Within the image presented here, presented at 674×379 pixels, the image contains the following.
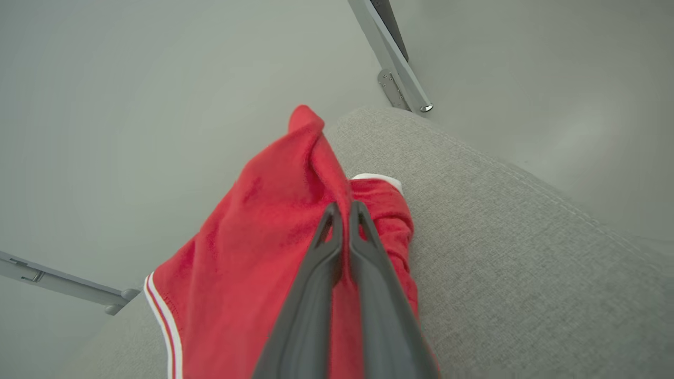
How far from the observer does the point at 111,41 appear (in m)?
0.401

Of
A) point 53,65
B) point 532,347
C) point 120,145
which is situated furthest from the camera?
point 120,145

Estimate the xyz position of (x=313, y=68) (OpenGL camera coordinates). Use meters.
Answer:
(-0.050, 0.250, -0.542)

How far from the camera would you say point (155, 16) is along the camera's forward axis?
40.3 centimetres

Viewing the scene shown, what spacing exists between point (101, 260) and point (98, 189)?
22.8 centimetres

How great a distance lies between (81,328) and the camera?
0.704m

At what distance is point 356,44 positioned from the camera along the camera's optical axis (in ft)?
1.782

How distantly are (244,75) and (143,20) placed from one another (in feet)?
0.570

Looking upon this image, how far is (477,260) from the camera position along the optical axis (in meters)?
0.147

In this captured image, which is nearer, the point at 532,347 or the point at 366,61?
the point at 532,347

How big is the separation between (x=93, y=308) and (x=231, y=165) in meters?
0.592

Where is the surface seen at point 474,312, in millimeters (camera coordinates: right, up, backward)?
(71, -65, -133)

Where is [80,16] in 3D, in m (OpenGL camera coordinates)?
(-0.384, 0.258, -0.362)

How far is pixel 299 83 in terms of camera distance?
552mm

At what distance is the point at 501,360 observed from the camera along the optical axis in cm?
11.8

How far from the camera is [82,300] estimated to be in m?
0.670

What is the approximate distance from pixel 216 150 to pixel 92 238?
14.54 inches

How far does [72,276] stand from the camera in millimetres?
629

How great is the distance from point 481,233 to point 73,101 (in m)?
0.633

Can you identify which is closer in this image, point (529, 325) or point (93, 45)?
point (529, 325)

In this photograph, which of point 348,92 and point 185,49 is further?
point 348,92

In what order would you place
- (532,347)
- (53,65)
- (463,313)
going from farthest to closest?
(53,65) → (463,313) → (532,347)

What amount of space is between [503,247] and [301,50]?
0.506 m
